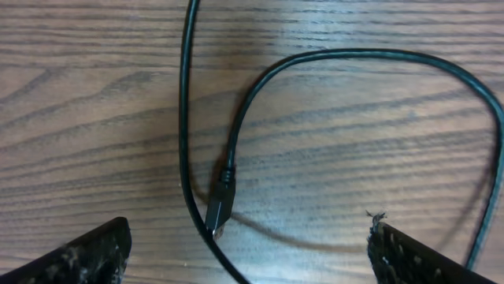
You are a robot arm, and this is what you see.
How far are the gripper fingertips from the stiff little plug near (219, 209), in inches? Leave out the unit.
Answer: 2
